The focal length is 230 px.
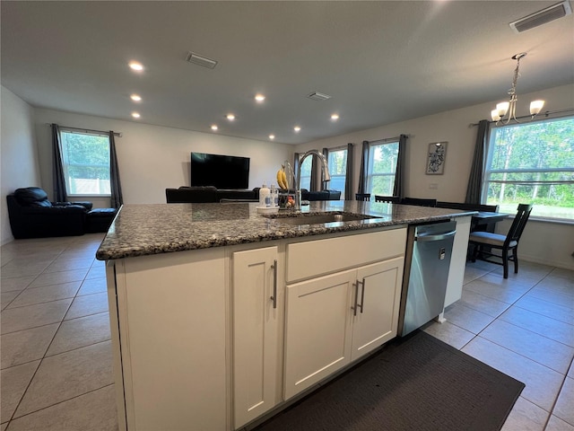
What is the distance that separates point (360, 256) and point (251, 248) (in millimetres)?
612

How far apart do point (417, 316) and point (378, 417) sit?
2.43 ft

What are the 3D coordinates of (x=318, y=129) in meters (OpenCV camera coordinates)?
(0.83, -2.22, 5.91)

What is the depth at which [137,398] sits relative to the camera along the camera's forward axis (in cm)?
71

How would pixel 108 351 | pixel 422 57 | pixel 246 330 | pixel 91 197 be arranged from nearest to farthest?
pixel 246 330 → pixel 108 351 → pixel 422 57 → pixel 91 197

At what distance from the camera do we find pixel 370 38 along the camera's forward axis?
221 centimetres

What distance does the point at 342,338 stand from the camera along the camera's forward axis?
1.19 metres

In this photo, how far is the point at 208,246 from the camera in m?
0.74

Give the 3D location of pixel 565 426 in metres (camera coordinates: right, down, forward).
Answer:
(1.30, 0.98, 1.07)

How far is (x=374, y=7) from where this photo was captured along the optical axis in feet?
5.99

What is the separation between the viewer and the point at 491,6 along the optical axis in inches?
70.3

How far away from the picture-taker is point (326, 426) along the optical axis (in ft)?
3.44

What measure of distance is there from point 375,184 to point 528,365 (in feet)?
15.5

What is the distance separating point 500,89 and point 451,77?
3.18 ft

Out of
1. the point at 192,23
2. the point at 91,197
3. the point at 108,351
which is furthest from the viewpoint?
the point at 91,197

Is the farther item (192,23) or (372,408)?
(192,23)

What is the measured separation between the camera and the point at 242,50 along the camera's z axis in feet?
8.10

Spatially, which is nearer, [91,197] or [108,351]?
[108,351]

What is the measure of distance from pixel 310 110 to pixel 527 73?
2.98 meters

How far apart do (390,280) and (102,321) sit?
2115mm

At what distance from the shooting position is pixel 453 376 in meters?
1.35

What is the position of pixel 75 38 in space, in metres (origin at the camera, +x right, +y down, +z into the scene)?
(-2.14, -1.79, 2.31)

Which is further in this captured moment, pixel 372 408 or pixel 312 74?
pixel 312 74
